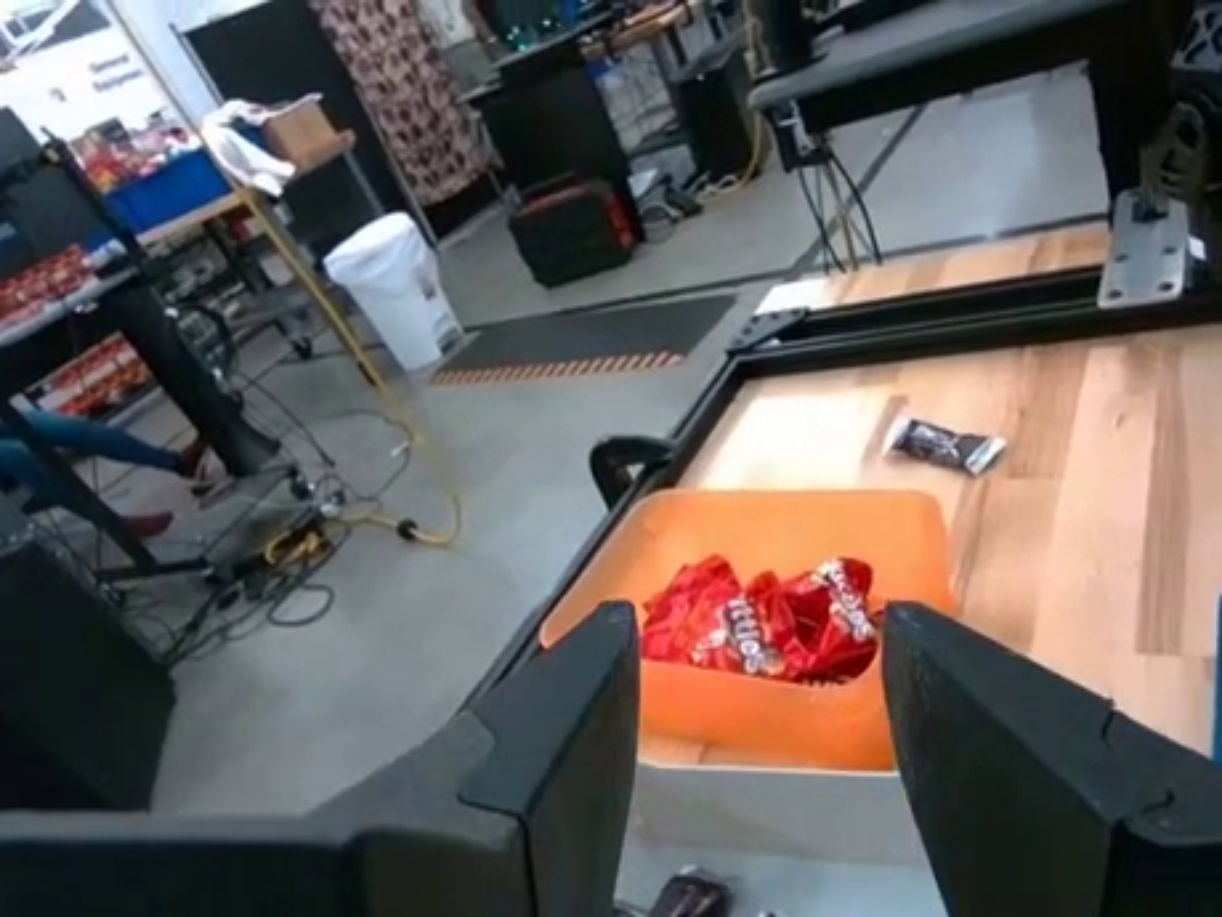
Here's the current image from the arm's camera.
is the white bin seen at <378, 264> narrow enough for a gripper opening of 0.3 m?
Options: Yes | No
No
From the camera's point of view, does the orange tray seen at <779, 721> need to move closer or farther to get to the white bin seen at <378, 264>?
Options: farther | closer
farther
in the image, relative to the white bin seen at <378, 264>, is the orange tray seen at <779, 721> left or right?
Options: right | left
right
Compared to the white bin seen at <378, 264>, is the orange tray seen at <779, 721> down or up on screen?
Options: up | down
down
